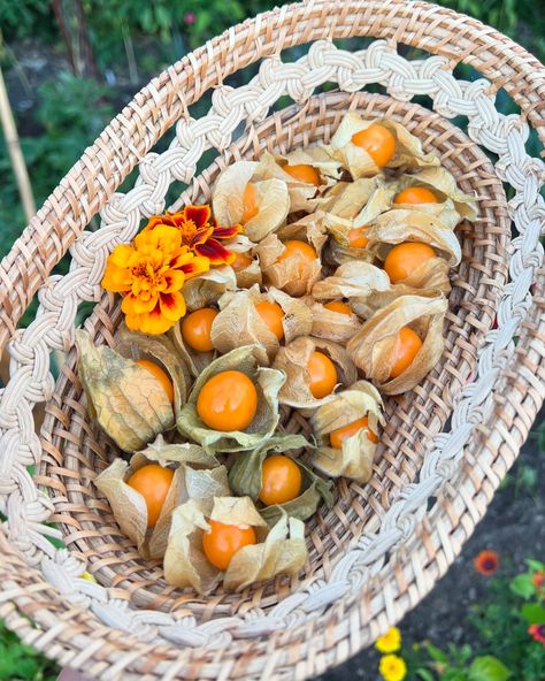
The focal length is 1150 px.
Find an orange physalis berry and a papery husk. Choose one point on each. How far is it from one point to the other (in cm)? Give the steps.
Orange physalis berry: at (152, 488), depth ≈ 35.5 cm
Papery husk: at (137, 504), depth ≈ 34.9 cm
Gap in the image plane ≈ 0.6 cm
Depth gap = 35.5 − 34.9 = 0.6 cm
Distance = √(gap in the image plane² + depth gap²) = √(0.6² + 0.6²) = 0.8 cm
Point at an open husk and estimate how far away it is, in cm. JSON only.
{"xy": [245, 560], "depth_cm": 34.0}
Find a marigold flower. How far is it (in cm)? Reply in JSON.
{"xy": [152, 278], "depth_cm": 36.2}
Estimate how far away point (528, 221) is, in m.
0.384
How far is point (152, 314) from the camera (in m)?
0.364
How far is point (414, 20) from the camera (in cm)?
40.3
